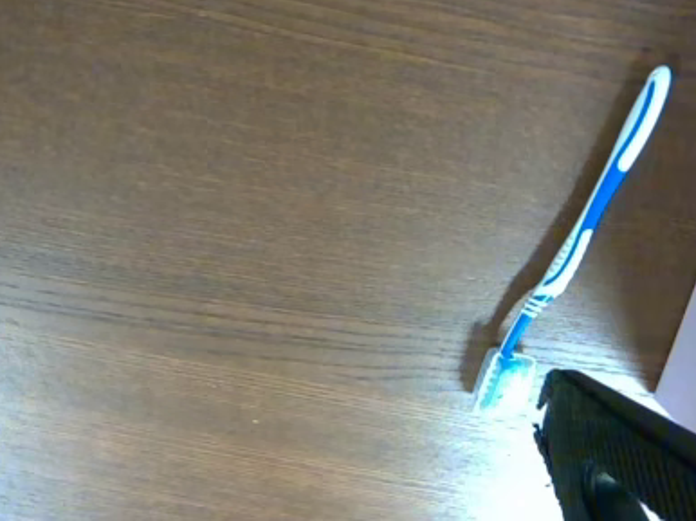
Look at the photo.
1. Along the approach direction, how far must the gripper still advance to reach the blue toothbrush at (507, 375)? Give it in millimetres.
159 mm.
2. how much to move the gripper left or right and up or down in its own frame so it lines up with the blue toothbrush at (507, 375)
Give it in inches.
Right by 5 in, down by 6 in.
